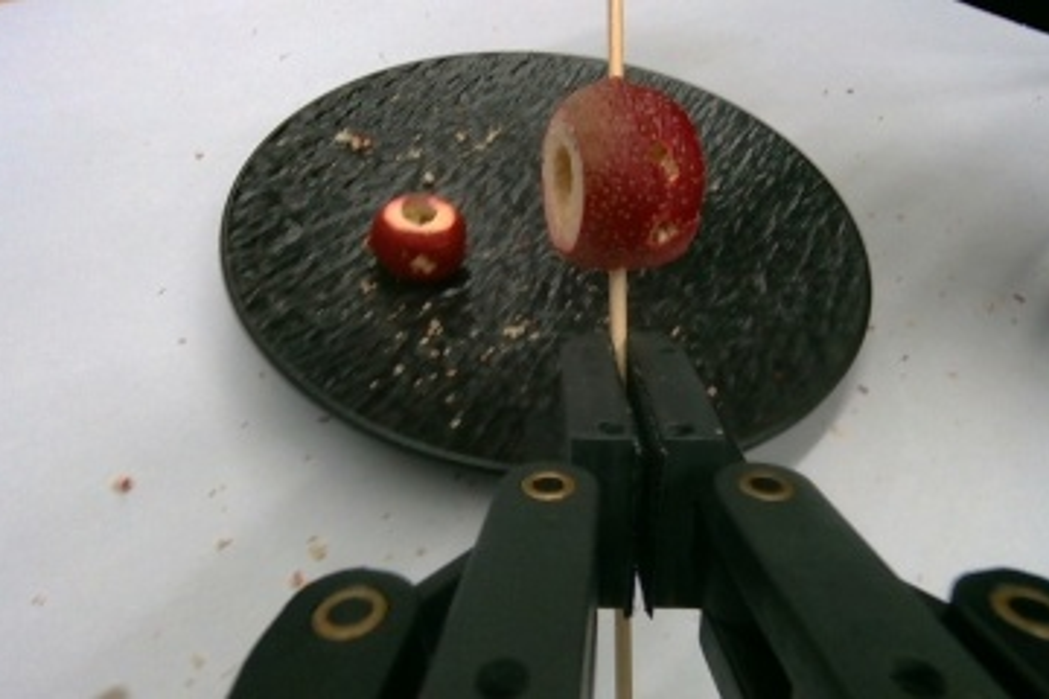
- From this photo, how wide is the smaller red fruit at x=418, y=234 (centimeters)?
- 2.8 centimeters or so.
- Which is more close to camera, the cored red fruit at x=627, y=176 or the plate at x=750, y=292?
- That's the cored red fruit.
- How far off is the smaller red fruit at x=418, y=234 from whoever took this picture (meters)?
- Close to 0.187 meters.
